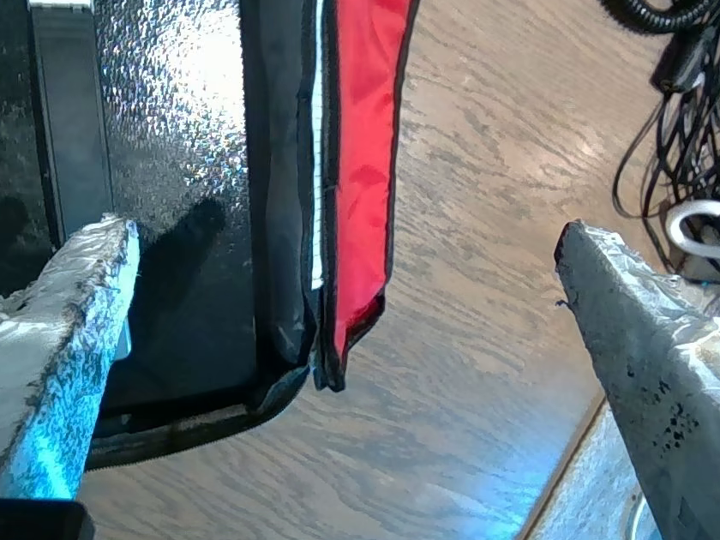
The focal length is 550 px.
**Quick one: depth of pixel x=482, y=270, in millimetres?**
About 541 mm

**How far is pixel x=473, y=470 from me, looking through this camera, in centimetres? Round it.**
About 60 cm

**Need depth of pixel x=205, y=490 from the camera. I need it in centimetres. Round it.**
About 47 cm

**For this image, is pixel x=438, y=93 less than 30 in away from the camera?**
Yes

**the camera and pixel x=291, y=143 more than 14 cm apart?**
Yes

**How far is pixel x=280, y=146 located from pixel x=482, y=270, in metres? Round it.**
About 0.30 m

